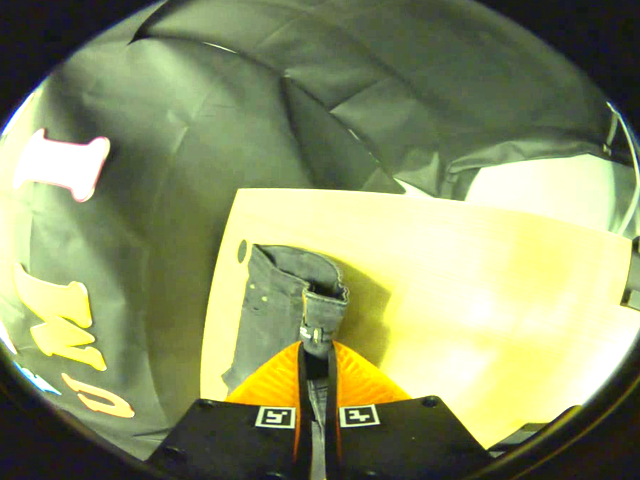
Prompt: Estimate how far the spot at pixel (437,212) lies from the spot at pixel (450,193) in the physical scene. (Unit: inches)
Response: 30.4 in.

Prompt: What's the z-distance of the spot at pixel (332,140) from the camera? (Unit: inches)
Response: 27.1 in.

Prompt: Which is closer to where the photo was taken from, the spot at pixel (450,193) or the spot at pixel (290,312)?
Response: The spot at pixel (290,312).

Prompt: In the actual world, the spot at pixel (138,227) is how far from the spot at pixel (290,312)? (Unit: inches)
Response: 17.1 in.

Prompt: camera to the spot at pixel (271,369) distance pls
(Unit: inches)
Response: 3.9 in.

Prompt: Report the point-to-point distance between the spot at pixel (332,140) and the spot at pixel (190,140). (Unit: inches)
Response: 17.4 in.

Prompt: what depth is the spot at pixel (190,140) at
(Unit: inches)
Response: 17.7 in.

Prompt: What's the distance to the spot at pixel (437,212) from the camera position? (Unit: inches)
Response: 7.3 in.

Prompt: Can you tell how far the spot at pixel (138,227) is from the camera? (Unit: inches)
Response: 16.2 in.

